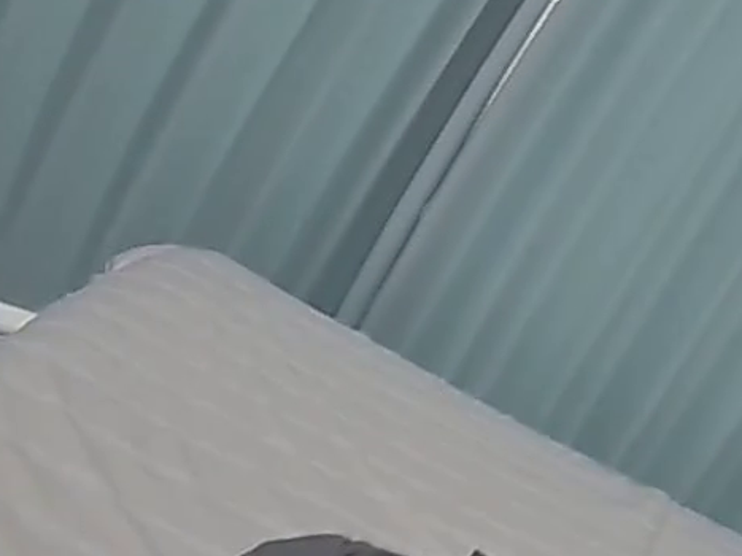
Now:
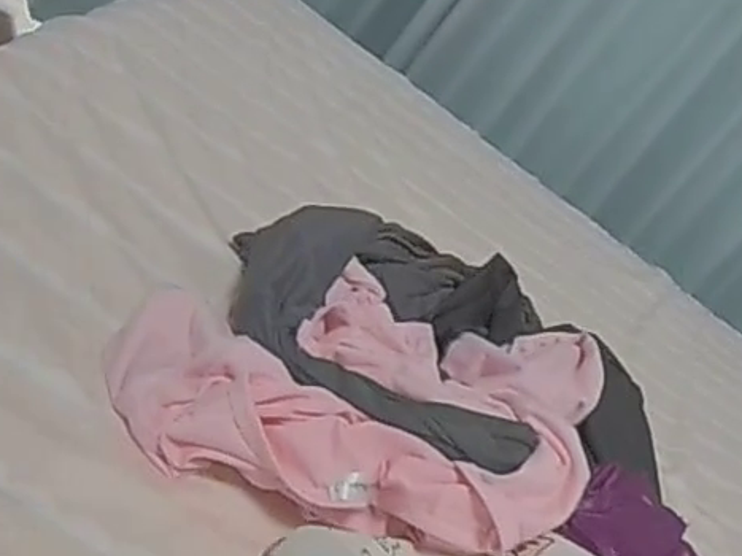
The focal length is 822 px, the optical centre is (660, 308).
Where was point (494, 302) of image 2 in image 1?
out of view
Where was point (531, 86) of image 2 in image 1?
[496, 315]
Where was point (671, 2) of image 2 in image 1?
[624, 209]
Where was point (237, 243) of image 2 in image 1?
out of view
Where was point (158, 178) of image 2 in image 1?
[104, 527]
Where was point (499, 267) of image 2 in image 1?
out of view
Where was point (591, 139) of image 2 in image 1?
[565, 357]
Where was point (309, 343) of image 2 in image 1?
out of view
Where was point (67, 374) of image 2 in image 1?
out of view
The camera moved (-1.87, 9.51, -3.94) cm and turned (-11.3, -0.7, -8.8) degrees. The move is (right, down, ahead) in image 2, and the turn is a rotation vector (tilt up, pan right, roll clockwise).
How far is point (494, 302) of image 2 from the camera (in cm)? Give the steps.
In image 1: out of view, so can't triangulate
Estimated depth ≈ 72.6 cm
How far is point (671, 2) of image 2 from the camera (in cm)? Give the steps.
In image 1: (624, 209)
Lens distortion: too large to triangulate
Estimated depth ≈ 155.9 cm
